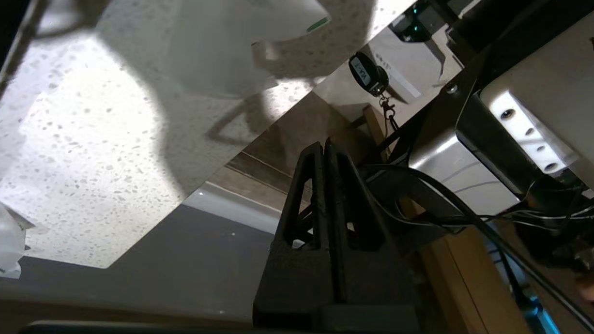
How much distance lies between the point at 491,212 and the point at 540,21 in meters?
0.179

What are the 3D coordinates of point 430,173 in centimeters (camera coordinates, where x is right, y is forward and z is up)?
(12.2, 28.7, -0.6)

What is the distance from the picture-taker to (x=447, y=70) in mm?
806

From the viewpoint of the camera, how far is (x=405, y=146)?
0.292 m

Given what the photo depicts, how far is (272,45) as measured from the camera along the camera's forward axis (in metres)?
0.179

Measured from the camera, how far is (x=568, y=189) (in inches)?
12.26

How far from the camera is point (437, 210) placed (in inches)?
12.53

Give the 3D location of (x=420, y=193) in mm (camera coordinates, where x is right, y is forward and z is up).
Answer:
(119, 303, -25)

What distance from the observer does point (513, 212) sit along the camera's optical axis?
32.4 centimetres

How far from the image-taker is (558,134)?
0.698ft

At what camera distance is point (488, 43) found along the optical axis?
295mm

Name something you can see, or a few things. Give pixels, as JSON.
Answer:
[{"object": "speckled counter", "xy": [84, 159]}]
